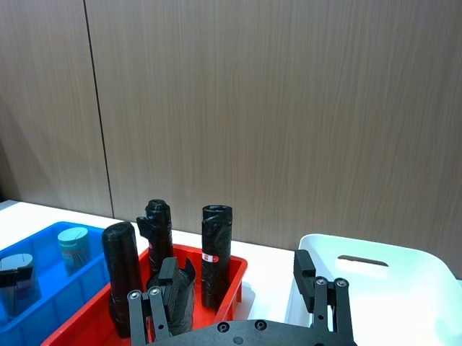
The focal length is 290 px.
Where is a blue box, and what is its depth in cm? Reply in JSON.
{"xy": [65, 292], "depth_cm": 39.7}
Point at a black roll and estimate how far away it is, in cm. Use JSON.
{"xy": [217, 216], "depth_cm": 41.1}
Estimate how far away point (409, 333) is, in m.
0.40
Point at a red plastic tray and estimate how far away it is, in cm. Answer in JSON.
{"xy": [90, 327], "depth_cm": 36.2}
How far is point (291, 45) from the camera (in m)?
0.49
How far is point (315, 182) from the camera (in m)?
0.55
